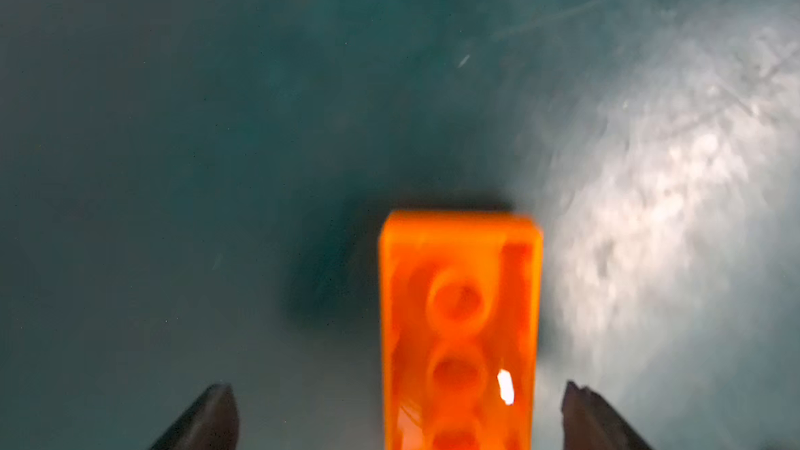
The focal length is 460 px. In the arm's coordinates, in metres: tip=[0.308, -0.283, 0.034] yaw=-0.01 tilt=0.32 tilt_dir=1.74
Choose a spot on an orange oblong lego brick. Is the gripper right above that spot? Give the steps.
Orange oblong lego brick: pixel (459, 365)
Spot straight below the gripper: (404, 417)
Offset right in the picture ≈ 0.011 m
Offset up in the picture ≈ 0.011 m
Picture right, in the arm's axes = (cos(yaw), sin(yaw)) = (cos(-0.01), sin(-0.01)) = (1.000, -0.010)
Picture up, in the arm's axes = (-sin(yaw), cos(yaw)) = (0.010, 1.000)
Move = offset right × picture right + offset up × picture up = 0.011 × (1.000, -0.010) + 0.011 × (0.010, 1.000) = (0.011, 0.011) m
Goal = tip + move = (0.308, -0.283) + (0.011, 0.011) = (0.319, -0.272) m
Length of the move = √(0.011² + 0.011²) = 0.016 m
Lined up (within 0.02 m)? 0.016 < 0.02, so yes
